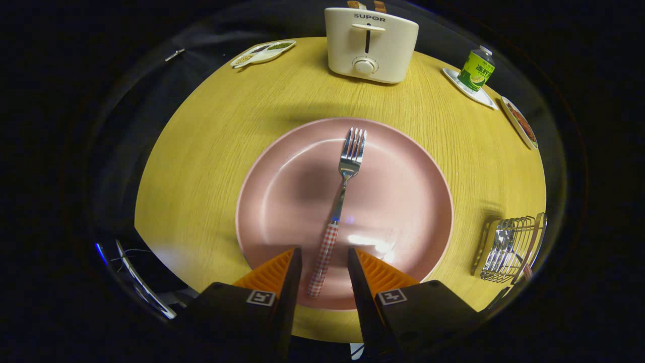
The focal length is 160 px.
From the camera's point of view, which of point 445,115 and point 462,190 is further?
point 445,115

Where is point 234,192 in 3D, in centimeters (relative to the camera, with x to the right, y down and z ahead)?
(-10.7, 0.6, 17.1)

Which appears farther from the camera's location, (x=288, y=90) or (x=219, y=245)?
(x=288, y=90)

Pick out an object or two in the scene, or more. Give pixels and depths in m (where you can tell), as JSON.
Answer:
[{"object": "grained wooden table", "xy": [201, 151], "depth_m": 0.192}, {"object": "wire cutlery holder", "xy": [509, 248]}]

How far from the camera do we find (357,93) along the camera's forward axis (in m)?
0.198

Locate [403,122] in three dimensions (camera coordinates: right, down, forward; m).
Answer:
(0.099, -0.097, 0.181)

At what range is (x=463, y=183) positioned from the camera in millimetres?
156

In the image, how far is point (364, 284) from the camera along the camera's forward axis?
87 millimetres

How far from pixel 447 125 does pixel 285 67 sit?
0.316 metres

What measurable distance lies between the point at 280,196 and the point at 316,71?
255mm

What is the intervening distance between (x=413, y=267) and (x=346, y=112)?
21.6 cm

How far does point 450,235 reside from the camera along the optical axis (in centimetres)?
11.5

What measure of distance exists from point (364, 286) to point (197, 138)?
1.029 feet

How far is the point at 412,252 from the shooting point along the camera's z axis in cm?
13.4

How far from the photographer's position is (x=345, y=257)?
0.141 meters

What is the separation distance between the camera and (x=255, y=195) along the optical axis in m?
0.150

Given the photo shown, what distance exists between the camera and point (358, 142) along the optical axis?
0.161 m

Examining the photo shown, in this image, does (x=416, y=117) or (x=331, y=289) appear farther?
(x=416, y=117)
